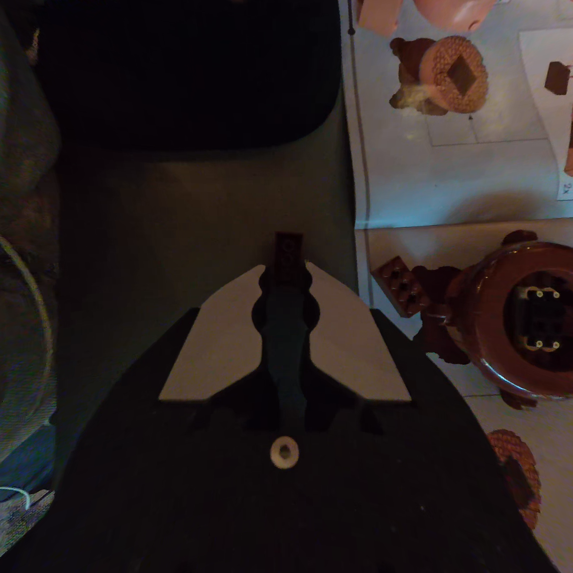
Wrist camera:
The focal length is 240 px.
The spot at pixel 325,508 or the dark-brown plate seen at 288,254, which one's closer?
spot at pixel 325,508
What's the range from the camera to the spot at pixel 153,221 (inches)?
5.9
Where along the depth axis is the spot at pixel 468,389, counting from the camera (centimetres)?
13.8
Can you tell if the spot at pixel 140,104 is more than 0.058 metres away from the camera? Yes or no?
yes
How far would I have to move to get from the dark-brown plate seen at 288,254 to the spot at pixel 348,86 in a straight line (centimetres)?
11.6
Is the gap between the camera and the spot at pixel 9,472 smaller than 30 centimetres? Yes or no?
yes
